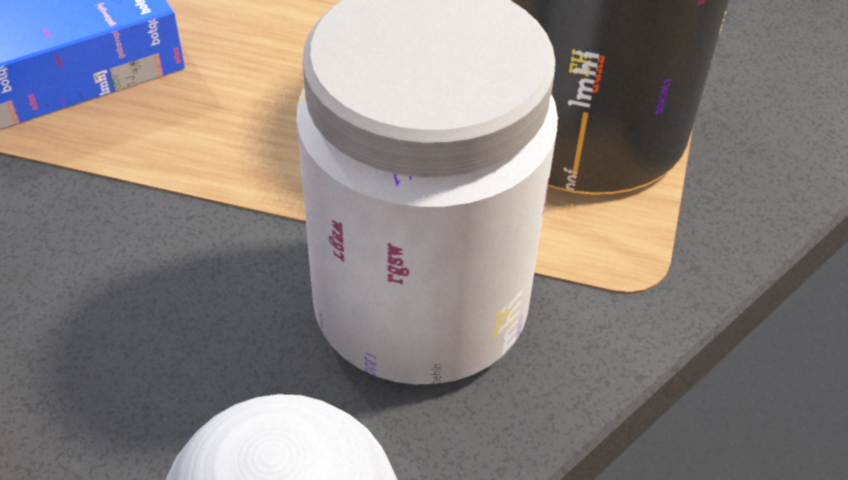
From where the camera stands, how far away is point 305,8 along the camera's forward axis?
0.426m

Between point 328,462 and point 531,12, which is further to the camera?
point 531,12

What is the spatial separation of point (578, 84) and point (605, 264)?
0.059 m

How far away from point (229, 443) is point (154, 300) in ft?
0.347

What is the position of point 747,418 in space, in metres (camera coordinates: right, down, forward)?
(0.394, 0.217, 1.302)

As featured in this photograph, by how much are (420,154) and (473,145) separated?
0.47 inches

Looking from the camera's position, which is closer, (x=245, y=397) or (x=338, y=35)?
(x=338, y=35)

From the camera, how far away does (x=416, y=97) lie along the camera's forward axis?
0.242 meters

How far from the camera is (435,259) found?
0.262 meters

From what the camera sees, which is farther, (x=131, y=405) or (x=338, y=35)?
(x=131, y=405)

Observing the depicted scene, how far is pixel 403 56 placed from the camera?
0.252 m

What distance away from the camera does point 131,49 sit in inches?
15.02

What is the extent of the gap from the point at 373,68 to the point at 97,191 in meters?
0.150

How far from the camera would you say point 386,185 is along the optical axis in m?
0.248

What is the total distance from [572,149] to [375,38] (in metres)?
0.107

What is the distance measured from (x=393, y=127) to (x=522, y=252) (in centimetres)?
6.1

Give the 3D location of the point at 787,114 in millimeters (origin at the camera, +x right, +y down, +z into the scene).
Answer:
(134, -46, 393)

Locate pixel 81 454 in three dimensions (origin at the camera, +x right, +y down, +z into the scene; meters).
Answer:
(-0.094, 0.059, 0.295)

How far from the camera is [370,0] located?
10.46 inches

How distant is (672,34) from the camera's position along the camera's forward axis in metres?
0.310

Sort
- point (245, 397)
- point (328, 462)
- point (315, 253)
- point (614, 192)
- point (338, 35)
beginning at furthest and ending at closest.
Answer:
point (614, 192), point (245, 397), point (315, 253), point (338, 35), point (328, 462)

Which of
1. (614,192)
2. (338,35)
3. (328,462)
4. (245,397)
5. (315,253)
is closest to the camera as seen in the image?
(328,462)

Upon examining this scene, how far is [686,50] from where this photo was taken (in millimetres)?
318
